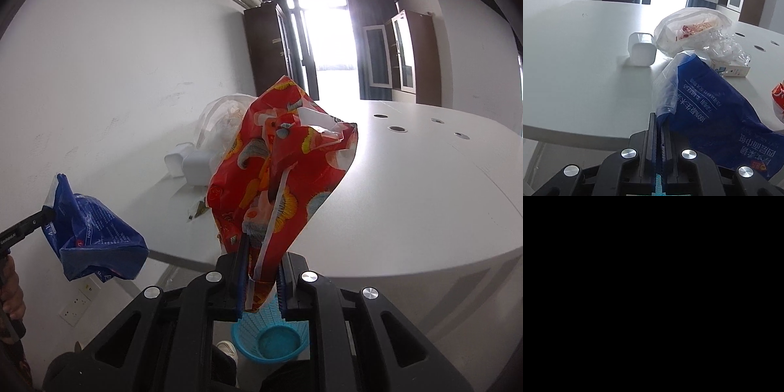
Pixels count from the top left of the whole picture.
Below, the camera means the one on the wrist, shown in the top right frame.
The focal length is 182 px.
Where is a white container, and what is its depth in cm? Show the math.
Position in the image: (642, 52)
Endpoints: (640, 66), (643, 33)
Span in pixels = sqrt((643 - 640)^2 + (66 - 33)^2) = 33 px
Real span ≈ 7.7 cm
Depth = focal length * real span / span in pixels = 182 * 7.7 / 33 = 42.5 cm
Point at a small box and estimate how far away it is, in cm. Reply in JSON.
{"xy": [733, 71], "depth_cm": 42.7}
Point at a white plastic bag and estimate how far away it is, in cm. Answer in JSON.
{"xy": [691, 27], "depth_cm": 43.5}
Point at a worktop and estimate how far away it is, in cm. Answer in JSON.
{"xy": [537, 68], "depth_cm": 32.8}
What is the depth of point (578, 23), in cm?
64.0
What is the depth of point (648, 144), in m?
0.092
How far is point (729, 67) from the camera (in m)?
0.418
